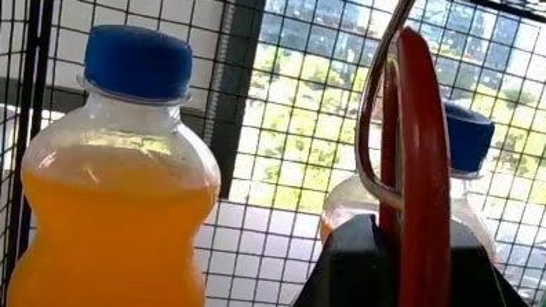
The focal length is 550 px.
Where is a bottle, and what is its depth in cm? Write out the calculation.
Position in the image: (119, 178)
Endpoints: (24, 254), (200, 273)
Apparent size = √((200 − 24)² + (273 − 254)²) = 177 px
True size ≈ 5.3 cm
Distance from the camera = focal length × true size ÷ apparent size = 550 × 5.3 ÷ 177 = 16.5 cm
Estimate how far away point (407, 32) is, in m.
0.067
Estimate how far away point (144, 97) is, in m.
0.157
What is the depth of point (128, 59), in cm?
15.1
